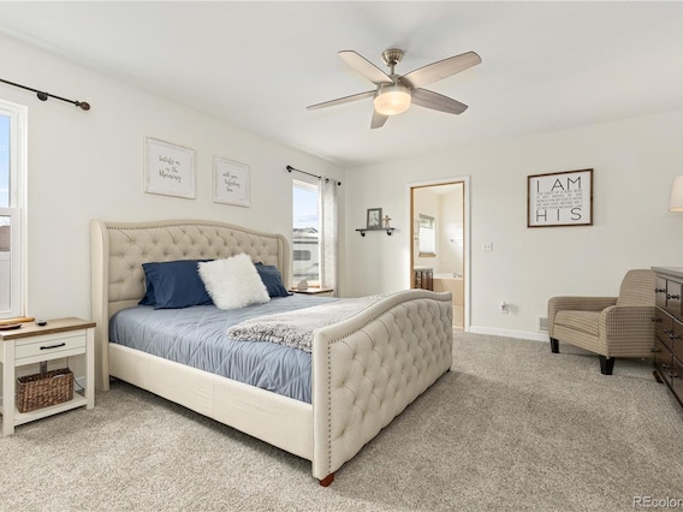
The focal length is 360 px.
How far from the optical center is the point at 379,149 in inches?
190

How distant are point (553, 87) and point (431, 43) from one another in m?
1.35

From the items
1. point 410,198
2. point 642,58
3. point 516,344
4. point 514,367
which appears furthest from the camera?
point 410,198

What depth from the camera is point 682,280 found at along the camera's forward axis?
2.11 metres

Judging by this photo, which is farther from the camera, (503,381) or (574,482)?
(503,381)

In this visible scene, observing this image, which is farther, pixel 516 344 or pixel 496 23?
pixel 516 344

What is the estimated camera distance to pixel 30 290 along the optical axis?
2.37 meters

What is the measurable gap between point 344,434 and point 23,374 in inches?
87.8

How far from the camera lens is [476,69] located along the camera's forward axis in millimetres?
2754

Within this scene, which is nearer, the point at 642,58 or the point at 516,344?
the point at 642,58

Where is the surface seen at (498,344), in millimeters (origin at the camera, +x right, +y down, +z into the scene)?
(1721, 973, 4089)

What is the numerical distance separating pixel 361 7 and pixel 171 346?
227 cm

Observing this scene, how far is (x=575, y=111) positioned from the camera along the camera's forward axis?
3619mm

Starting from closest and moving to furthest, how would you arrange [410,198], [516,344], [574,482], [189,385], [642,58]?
[574,482] → [189,385] → [642,58] → [516,344] → [410,198]

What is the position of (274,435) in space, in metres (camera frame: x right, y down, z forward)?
(-0.32, 0.85, 1.70)

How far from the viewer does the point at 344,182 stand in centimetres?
576

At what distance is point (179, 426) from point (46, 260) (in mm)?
1510

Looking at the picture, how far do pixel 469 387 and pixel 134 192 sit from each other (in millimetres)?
3087

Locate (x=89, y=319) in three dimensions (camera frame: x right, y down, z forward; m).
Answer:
(-1.90, 0.48, 2.66)

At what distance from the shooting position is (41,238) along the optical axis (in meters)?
2.41

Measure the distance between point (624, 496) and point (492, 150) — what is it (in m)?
3.85

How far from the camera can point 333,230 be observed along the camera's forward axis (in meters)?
5.33

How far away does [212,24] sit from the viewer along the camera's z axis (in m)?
2.18
